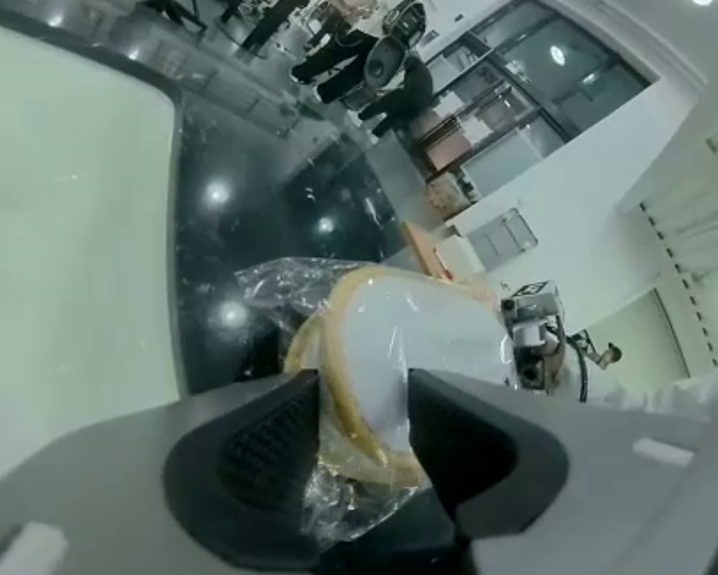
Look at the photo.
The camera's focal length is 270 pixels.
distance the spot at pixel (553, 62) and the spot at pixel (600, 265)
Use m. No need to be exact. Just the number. 3.8
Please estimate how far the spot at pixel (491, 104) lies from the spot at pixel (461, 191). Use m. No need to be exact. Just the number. 1.9
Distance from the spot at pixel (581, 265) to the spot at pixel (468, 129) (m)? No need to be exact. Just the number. 3.1
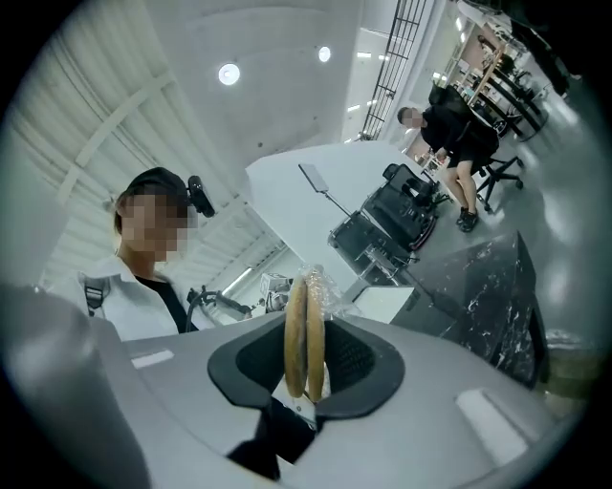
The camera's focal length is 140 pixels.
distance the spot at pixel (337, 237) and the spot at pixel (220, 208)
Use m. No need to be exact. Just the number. 1.9
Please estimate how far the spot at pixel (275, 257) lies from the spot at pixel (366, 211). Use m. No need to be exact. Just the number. 3.3
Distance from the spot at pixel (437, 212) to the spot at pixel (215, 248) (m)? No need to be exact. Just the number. 4.3
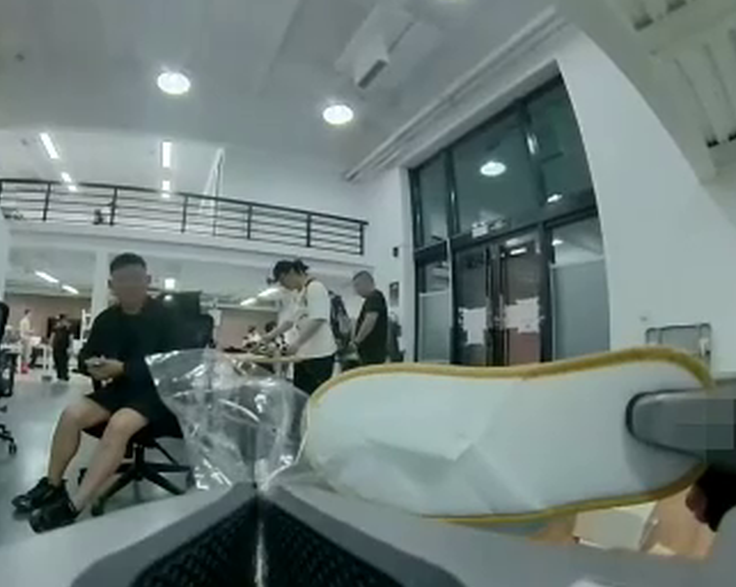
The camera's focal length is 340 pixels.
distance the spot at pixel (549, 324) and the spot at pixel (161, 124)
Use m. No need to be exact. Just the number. 7.4
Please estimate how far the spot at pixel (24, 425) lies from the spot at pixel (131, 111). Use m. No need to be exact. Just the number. 6.0
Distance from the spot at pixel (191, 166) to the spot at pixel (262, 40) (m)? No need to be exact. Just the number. 3.3
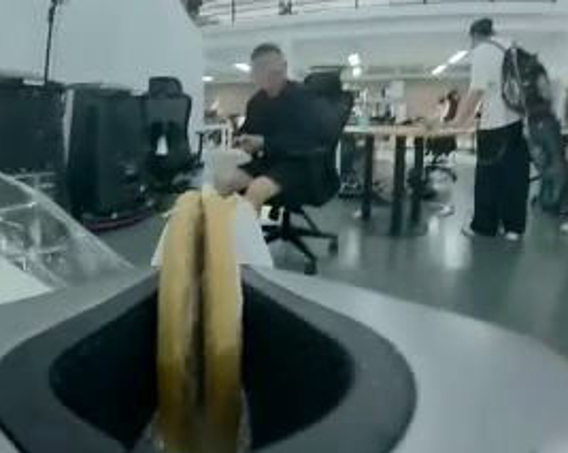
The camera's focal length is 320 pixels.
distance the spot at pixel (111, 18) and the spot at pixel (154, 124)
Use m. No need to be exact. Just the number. 1.2
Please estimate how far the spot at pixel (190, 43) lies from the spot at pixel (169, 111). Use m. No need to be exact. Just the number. 2.3
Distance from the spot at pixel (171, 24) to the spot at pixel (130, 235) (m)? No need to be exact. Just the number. 2.9
